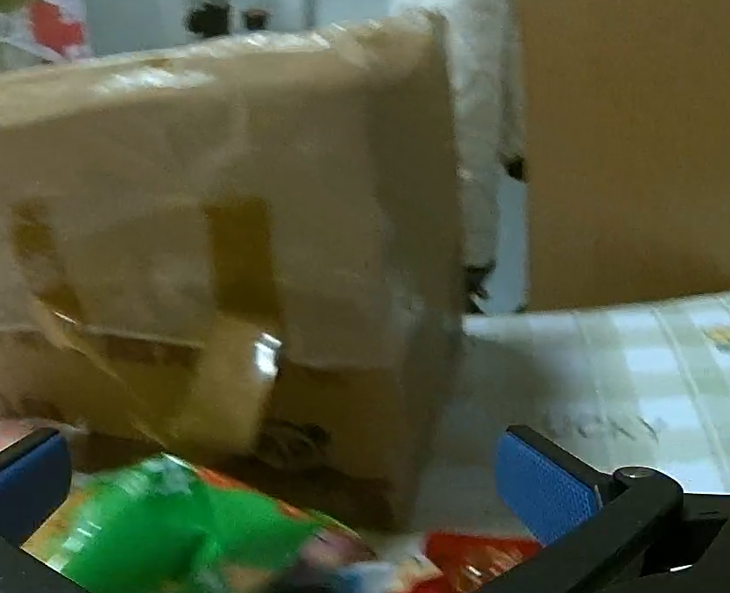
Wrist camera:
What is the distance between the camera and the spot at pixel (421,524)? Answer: I'd estimate 323 millimetres.
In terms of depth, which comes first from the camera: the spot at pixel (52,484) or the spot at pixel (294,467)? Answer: The spot at pixel (52,484) is in front.
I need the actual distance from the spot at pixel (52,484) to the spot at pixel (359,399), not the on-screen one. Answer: approx 186 millimetres
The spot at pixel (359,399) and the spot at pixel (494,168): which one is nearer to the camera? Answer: That would be the spot at pixel (359,399).
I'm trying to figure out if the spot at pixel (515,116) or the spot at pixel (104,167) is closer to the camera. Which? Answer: The nearer one is the spot at pixel (104,167).
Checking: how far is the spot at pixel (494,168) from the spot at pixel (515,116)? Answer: Best guess: 76 millimetres.
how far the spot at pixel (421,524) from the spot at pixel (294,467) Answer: Looks like 73 millimetres.
